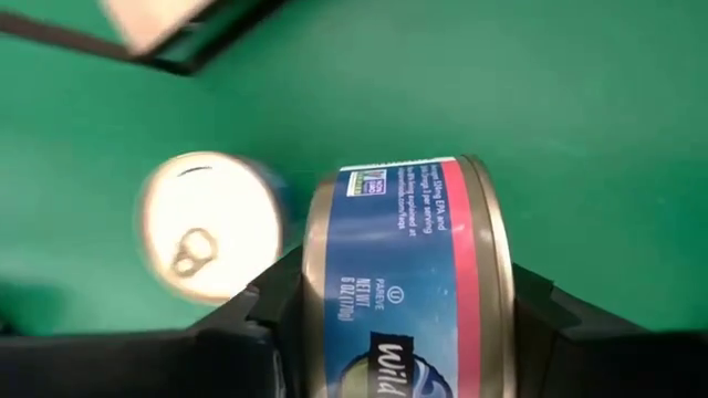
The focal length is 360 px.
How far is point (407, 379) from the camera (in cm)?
7.5
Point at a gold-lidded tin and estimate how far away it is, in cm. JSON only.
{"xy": [215, 211], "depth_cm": 19.2}
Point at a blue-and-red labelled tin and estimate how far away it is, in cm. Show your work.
Pixel: (406, 263)
Edges: (305, 281), (510, 276)
Span in the image = √((510 − 305)² + (281 − 276)²) = 205 px
True span ≈ 4.3 cm
Distance from the camera = focal length × true span / span in the image = 360 × 4.3 / 205 = 7.6 cm
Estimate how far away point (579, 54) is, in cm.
18.3
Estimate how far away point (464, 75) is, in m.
0.197
